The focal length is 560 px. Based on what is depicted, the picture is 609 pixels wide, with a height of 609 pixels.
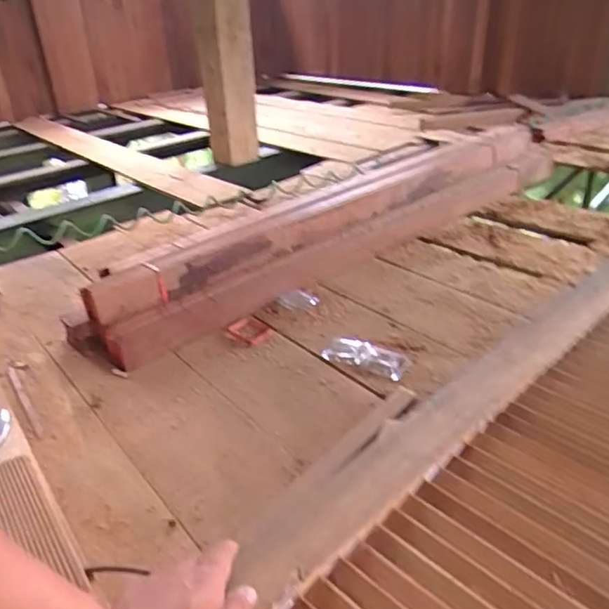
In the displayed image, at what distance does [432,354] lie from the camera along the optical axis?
103.8cm

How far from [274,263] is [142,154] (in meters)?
1.484

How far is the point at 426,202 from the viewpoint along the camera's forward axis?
4.972 ft

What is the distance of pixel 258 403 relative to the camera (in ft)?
3.017

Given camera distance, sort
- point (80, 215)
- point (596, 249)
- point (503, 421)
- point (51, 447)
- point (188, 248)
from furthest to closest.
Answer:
point (80, 215) → point (596, 249) → point (188, 248) → point (51, 447) → point (503, 421)

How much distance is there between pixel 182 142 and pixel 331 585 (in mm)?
2603

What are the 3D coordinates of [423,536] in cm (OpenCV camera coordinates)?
(10.6, 20.8, 50.4)

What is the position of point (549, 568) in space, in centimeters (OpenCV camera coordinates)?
(20.7, 22.4, 48.3)

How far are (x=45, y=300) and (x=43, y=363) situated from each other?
0.860 feet

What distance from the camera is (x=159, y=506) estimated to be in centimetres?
74.2

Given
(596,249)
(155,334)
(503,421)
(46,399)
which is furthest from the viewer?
(596,249)

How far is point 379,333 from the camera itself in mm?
1095

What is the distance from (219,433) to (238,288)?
15.41 inches

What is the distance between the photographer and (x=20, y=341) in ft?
3.684

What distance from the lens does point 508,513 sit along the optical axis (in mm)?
531

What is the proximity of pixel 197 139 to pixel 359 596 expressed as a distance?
251.8 centimetres

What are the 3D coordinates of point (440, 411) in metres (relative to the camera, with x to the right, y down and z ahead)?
(0.153, 0.121, 0.638)

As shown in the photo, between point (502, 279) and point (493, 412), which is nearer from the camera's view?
point (493, 412)

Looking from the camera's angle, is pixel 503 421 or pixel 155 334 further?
pixel 155 334

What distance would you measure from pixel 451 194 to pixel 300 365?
32.66 inches

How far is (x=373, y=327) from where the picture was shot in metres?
1.120

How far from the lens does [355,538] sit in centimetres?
49.0

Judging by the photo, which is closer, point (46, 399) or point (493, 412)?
point (493, 412)
